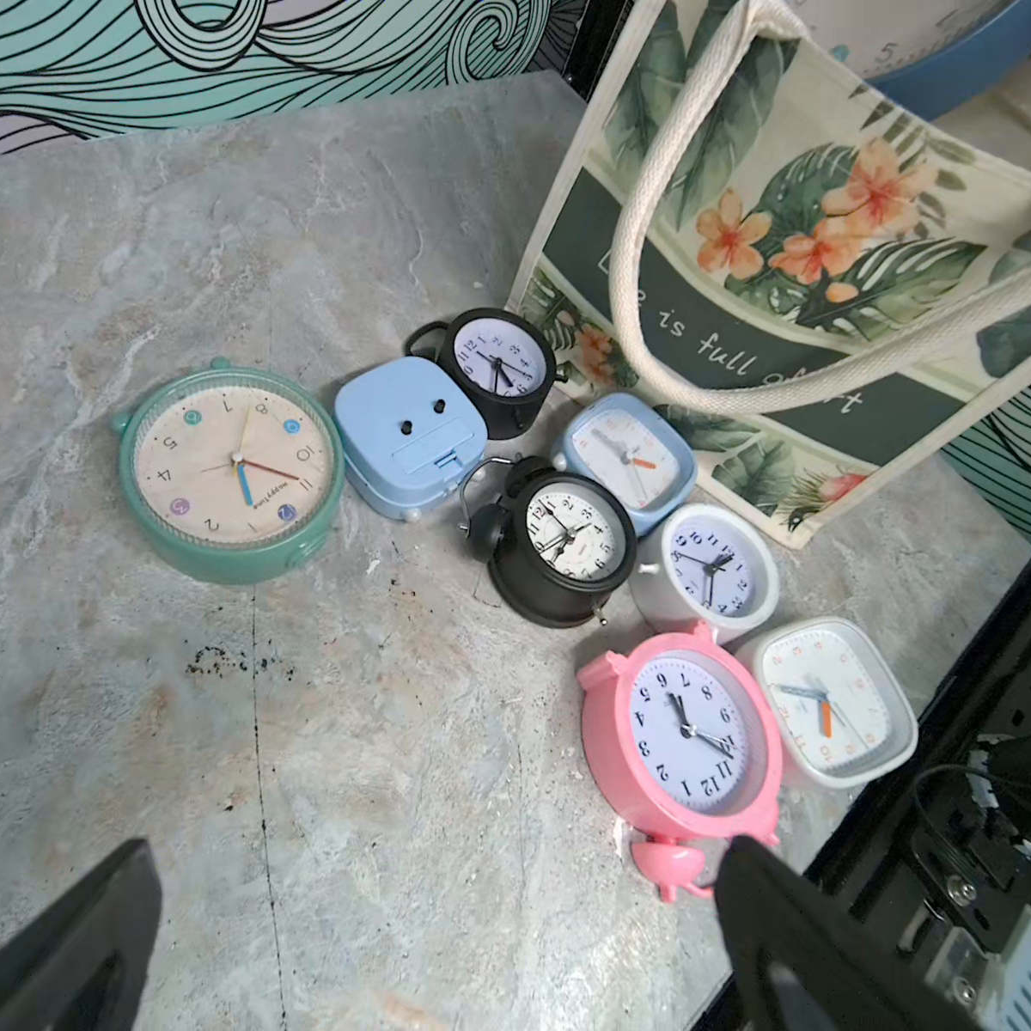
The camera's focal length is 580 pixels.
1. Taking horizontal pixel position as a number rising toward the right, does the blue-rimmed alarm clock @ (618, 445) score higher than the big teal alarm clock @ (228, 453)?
Yes.
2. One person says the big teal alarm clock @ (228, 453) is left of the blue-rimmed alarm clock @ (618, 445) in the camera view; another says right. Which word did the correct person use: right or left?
Left.
